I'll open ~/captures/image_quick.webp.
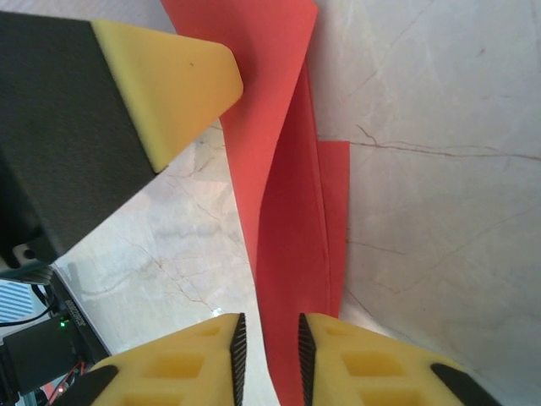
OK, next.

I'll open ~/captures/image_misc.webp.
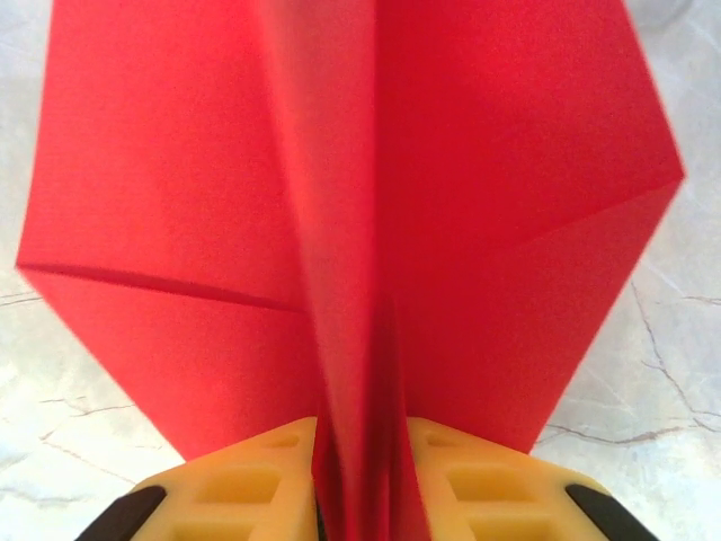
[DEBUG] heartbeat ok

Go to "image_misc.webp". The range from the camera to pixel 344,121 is 8.3 centimetres.
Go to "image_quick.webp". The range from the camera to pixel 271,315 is 12.1 centimetres.
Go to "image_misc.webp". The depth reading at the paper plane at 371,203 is 8.5 centimetres.
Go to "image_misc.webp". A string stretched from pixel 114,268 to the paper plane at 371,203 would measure 5.4 centimetres.
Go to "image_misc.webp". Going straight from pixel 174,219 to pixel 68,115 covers 2.9 centimetres.
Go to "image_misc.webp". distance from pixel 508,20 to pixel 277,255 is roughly 6.0 centimetres
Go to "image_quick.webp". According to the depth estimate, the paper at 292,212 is 10.5 centimetres from the camera.
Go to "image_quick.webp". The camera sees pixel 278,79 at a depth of 9.6 centimetres.
